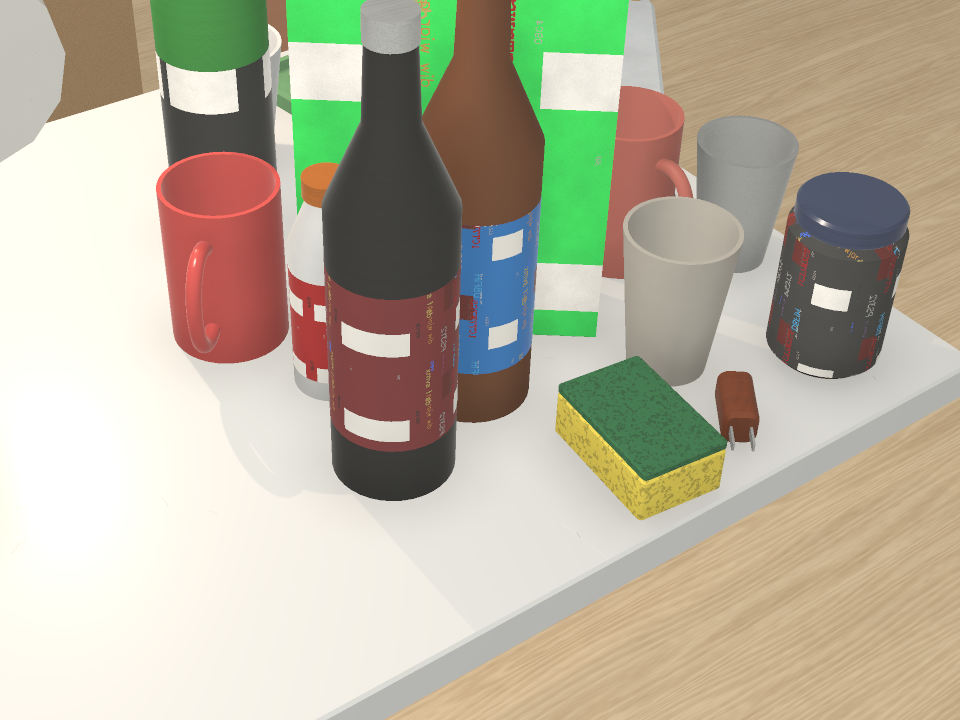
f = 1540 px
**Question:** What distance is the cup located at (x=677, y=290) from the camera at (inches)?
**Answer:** 37.4 in

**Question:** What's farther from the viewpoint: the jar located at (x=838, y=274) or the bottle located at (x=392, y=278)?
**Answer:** the jar

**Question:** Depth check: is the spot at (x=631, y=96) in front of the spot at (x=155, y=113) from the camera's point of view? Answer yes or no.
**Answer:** yes

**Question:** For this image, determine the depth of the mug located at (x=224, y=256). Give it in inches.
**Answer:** 37.9 in

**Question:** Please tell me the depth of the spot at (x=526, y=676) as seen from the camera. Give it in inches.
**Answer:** 77.1 in

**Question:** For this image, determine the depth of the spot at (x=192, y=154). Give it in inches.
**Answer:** 41.5 in

